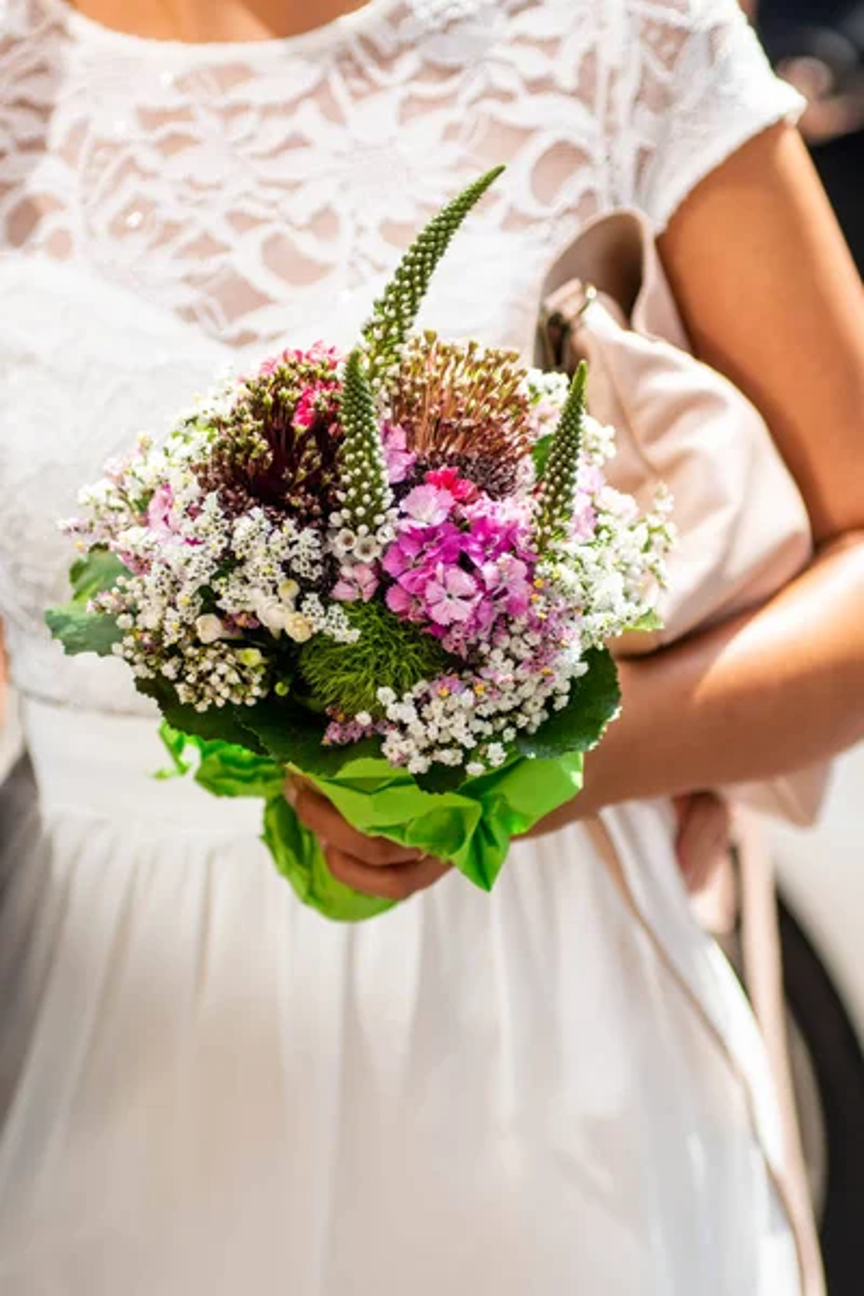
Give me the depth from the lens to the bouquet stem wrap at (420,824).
894 millimeters
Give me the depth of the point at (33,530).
1082 millimeters
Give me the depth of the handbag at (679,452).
1009 millimeters
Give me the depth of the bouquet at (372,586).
761 millimeters
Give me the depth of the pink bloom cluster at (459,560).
762 millimeters
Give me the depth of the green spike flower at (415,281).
737 millimeters
